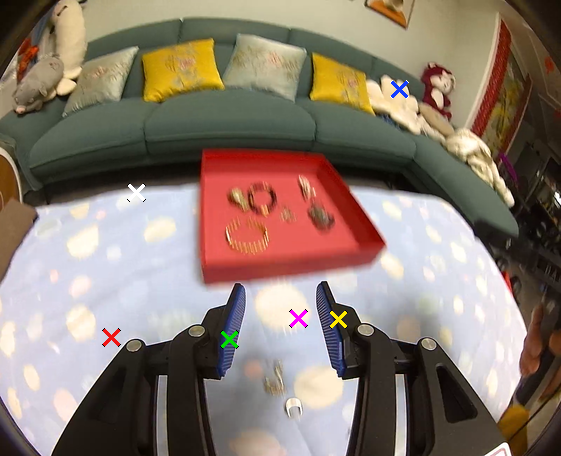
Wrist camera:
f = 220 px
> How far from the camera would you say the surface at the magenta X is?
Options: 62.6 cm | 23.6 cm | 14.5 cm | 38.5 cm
23.6 cm
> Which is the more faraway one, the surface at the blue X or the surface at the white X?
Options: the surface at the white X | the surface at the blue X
the surface at the blue X
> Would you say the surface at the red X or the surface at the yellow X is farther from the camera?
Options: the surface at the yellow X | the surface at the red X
the surface at the red X
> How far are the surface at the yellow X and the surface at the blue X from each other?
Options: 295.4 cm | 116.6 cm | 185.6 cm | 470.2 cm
185.6 cm
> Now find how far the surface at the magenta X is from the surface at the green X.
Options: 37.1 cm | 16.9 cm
16.9 cm
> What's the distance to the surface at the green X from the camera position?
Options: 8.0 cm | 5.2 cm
8.0 cm
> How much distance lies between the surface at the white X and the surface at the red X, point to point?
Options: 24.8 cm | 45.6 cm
24.8 cm
